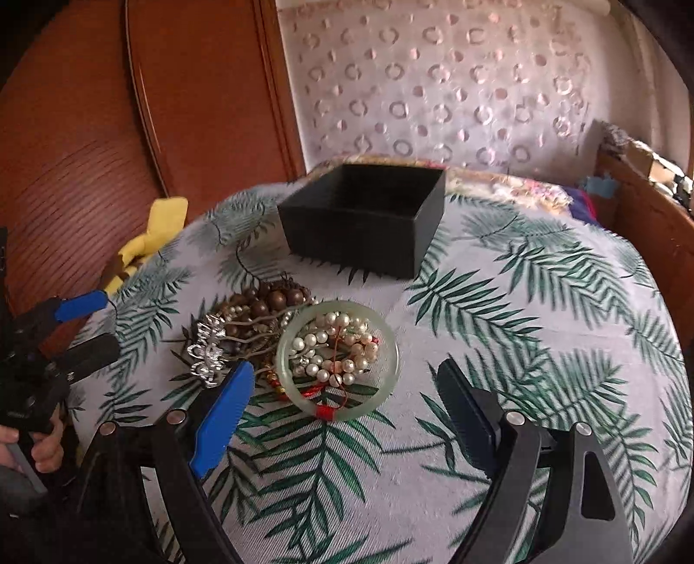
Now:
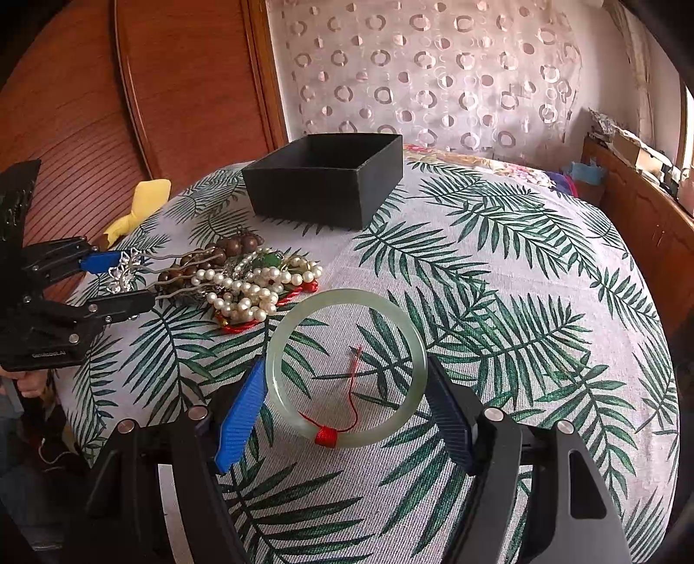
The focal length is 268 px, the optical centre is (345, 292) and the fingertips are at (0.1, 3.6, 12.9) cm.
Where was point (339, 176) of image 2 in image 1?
[394, 224]
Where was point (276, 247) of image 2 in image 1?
[321, 295]
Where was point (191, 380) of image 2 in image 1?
[242, 451]
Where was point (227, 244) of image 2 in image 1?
[269, 295]
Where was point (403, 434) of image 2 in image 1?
[469, 501]
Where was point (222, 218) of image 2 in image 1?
[252, 252]
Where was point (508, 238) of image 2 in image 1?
[553, 286]
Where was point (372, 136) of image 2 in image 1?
[412, 169]
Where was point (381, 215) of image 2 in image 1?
[429, 261]
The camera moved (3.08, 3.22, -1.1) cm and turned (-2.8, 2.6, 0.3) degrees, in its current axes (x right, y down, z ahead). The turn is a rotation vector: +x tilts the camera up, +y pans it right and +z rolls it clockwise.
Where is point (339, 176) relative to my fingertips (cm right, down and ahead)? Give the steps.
In image 1: (394, 224)
Lens distortion: small
Without the rotation = (394, 224) rotated by (2.8, -2.6, -0.3) degrees = (382, 210)
Disparity in x = 382 - 339 = 43 px
Pixels from centre = 382 - 345 = 37 px
Depth = (focal length · move right - pixels from centre · move ahead) / disparity = (268 · 3.08 - 37 · (-1.1)) / 43 = (825.44 - (-40.7)) / 43 = 866.14 / 43 = 20.1 cm
Right of the camera ≈ -0.5 cm
Down from the camera ≈ -9.4 cm
Offset = (right, down, depth) - fingertips = (-0.5, -9.4, 20.1) - (0.1, 3.6, 12.9) = (-0.6, -13.0, 7.2) cm
If I closed now, would that point be between the fingertips? no
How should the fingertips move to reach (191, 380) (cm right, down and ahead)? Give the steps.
In image 1: (242, 451)
Lens distortion: too large to triangulate
Depth ≈ 14.0 cm
Right of the camera ≈ -9.6 cm
Down from the camera ≈ 5.5 cm
Offset = (right, down, depth) - fingertips = (-9.6, 5.5, 14.0) - (0.1, 3.6, 12.9) = (-9.7, 1.9, 1.1) cm
If I closed now, would that point be between the fingertips? no
